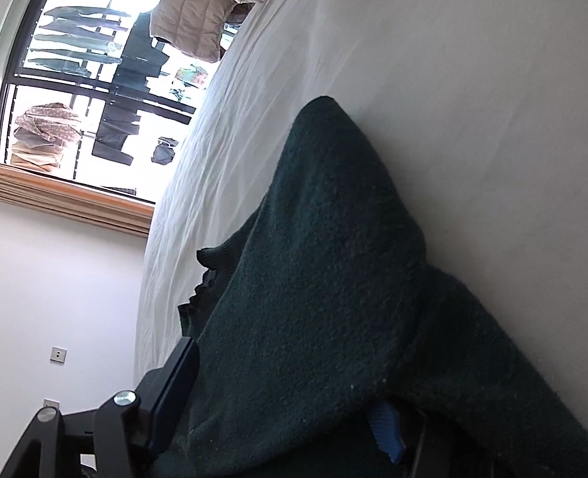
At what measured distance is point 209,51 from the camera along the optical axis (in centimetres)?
161.0

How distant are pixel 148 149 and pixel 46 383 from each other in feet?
10.134

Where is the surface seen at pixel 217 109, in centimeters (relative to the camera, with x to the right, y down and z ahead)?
(-16.7, -29.8, 59.7)

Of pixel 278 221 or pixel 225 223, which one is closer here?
pixel 278 221

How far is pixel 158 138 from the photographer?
326.5 centimetres

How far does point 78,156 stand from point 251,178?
3.848 metres

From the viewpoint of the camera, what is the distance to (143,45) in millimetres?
2351

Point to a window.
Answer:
[82,95]

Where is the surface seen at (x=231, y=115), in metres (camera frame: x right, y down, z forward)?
(-0.100, -0.209, 0.444)

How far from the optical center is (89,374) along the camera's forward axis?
1131mm

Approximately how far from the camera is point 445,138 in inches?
4.06

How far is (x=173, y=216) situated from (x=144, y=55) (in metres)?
3.035

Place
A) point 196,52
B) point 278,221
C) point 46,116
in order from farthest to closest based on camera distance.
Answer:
1. point 46,116
2. point 196,52
3. point 278,221

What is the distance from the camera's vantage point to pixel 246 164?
300 millimetres

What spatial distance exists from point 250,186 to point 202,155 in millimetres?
349

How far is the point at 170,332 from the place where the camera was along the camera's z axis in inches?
15.66

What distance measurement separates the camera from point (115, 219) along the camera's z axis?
2.130m

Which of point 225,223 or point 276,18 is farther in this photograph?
point 276,18
